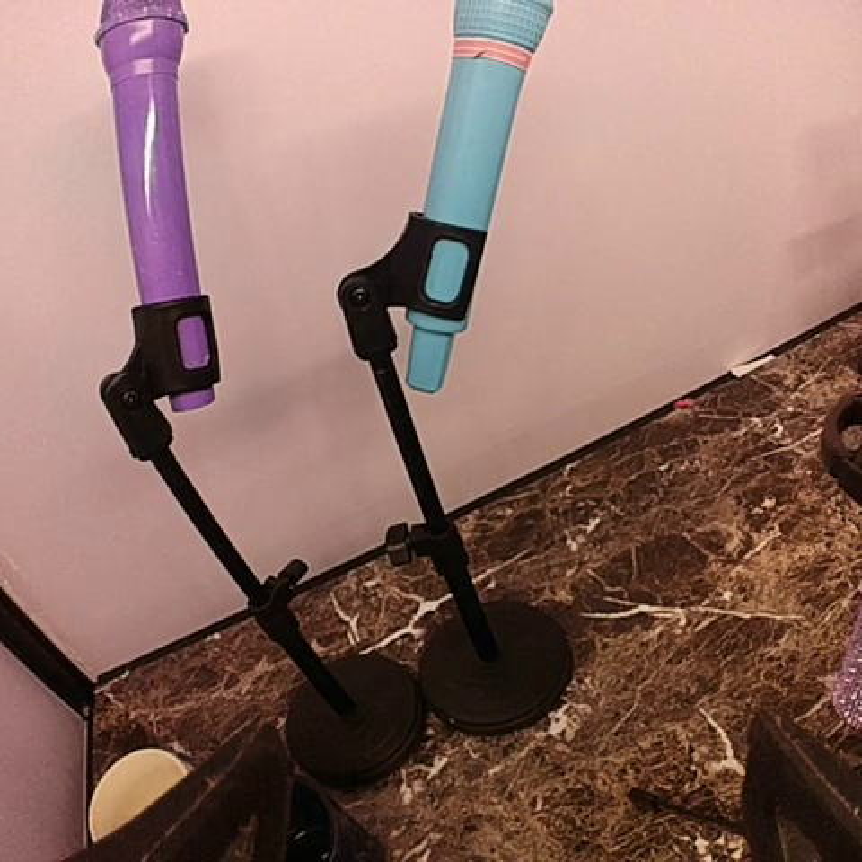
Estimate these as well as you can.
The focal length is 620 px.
Q: With the black tripod microphone stand seen at [356, 719] as the goal, is the required motion of the purple glitter-covered microphone seen at [140, 36] to the left or to the right in the image?
A: right
Q: Is the purple glitter-covered microphone seen at [140, 36] positioned nearer to the camera than the black tripod microphone stand seen at [356, 719], or farther away from it? Answer with closer or farther.
A: closer
Q: Toward the purple glitter-covered microphone seen at [140, 36] in the image: is the black tripod microphone stand seen at [356, 719] moved up or down?
A: up
